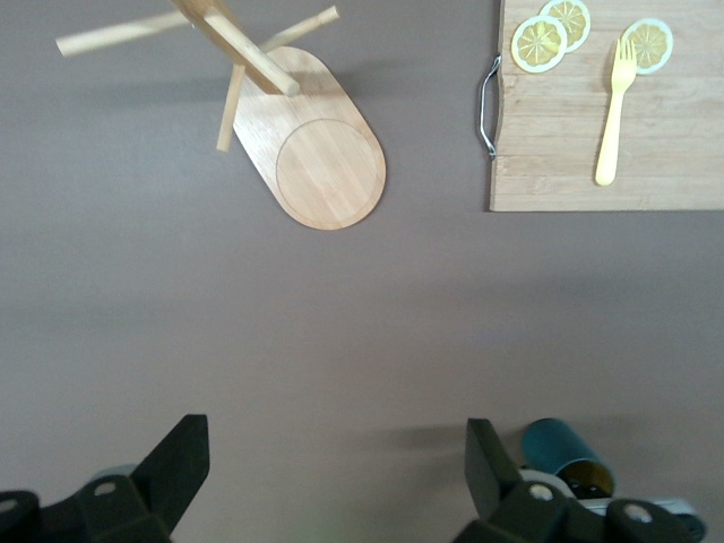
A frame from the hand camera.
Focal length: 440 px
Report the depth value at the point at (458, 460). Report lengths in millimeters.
~617 mm.
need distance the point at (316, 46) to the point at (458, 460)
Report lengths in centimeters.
~56.9 cm.
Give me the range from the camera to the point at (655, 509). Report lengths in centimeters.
~9.6 cm.
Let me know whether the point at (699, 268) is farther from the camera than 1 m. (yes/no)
No.
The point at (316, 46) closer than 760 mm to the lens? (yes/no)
Yes.
